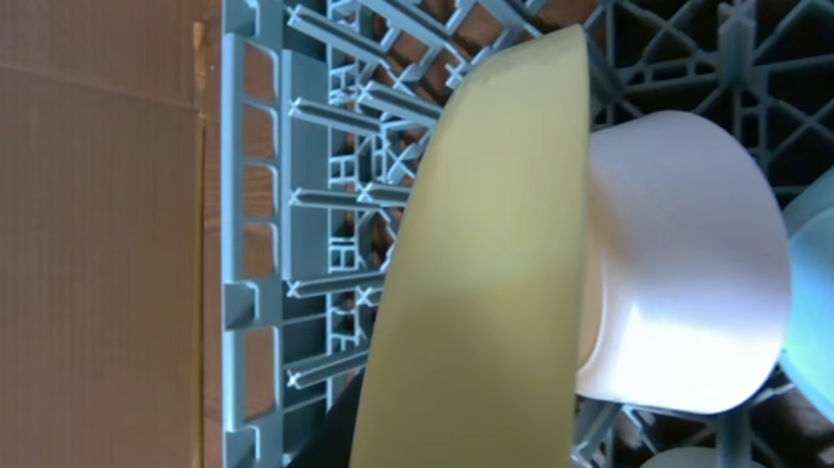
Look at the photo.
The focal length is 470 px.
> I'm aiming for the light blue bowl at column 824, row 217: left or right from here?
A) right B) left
A) right
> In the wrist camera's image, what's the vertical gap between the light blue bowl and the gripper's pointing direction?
0.014 metres up
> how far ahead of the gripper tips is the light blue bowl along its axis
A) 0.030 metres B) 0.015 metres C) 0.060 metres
C) 0.060 metres
